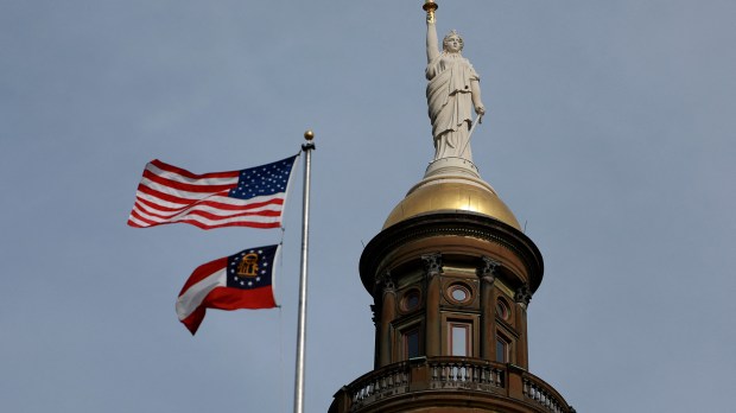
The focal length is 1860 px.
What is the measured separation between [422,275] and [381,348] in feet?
7.46

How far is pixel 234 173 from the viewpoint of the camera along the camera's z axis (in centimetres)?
3900

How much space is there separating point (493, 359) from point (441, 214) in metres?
4.70

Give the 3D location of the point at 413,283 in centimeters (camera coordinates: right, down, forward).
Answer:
(125, 210, 5097)

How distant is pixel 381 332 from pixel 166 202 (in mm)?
12962

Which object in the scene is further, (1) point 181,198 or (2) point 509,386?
(2) point 509,386

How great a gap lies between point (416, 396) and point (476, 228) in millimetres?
6169

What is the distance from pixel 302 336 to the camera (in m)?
35.7

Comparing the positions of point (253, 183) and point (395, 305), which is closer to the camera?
point (253, 183)

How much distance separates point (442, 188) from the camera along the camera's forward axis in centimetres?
5231

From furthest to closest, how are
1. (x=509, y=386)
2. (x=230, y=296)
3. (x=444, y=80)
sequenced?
(x=444, y=80) → (x=509, y=386) → (x=230, y=296)

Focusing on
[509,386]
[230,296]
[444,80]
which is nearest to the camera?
[230,296]

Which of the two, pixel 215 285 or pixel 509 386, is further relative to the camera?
pixel 509 386

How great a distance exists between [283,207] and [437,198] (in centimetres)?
1436

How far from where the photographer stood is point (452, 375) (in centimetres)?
4716

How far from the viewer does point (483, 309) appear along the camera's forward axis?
4947cm

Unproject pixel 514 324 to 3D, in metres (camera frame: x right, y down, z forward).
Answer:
(4.00, 3.22, 50.66)

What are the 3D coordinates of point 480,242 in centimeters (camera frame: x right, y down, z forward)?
(306, 99, 5072)

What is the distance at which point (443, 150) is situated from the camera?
54.7 m

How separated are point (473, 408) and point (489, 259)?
18.3 ft

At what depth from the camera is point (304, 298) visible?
118 ft

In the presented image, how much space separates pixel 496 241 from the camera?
167ft

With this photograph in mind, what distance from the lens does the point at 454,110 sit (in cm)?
5497
